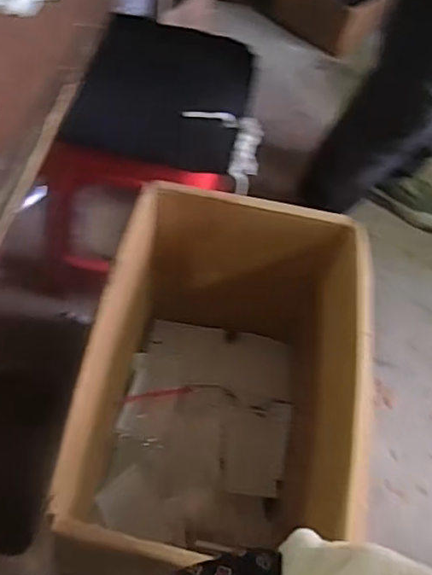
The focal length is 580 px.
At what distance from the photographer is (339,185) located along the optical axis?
1237mm

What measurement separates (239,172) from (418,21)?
0.37 m

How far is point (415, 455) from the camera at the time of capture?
48.97 inches

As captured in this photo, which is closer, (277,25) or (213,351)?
(213,351)

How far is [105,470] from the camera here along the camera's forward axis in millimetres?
1006

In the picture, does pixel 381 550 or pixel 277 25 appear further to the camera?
pixel 277 25

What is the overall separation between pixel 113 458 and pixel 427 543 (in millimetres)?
558

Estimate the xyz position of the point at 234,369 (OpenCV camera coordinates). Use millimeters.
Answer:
(34, 164, 1194)

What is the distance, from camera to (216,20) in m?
1.74

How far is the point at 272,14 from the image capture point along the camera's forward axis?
6.210ft

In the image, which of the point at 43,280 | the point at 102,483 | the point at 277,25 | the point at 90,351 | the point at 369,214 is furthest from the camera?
the point at 277,25

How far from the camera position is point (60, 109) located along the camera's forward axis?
2.000ft

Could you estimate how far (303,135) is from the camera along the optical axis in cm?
154.0

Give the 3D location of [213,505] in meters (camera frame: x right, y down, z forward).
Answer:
(-0.006, 0.372, 1.027)

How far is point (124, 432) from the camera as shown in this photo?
3.368 feet

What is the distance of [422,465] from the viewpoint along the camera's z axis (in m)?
1.22

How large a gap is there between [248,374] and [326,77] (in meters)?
1.06

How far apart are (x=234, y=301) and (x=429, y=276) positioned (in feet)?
1.93

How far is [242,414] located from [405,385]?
0.41 meters

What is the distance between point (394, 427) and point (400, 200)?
543mm

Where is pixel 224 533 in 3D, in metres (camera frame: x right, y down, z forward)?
(0.011, 0.415, 1.018)

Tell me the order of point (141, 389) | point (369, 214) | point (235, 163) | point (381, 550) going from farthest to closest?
point (369, 214) → point (141, 389) → point (235, 163) → point (381, 550)
